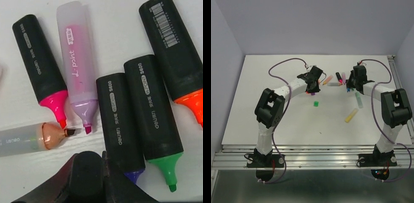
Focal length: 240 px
How far is the black pen barrel seen at (87, 176) from my fingertips? Roughly is fine.
2 in

